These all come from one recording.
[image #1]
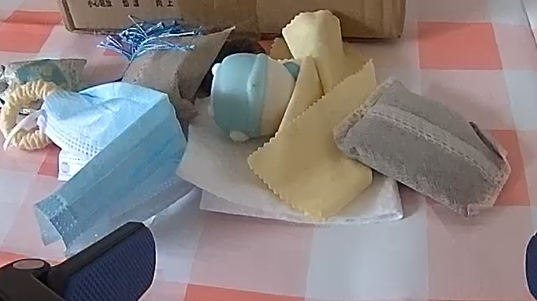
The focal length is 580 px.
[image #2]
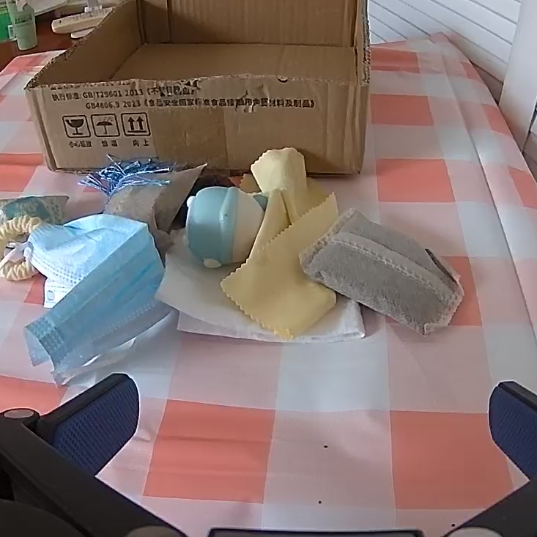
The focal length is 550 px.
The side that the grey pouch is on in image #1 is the right.
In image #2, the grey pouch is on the right.
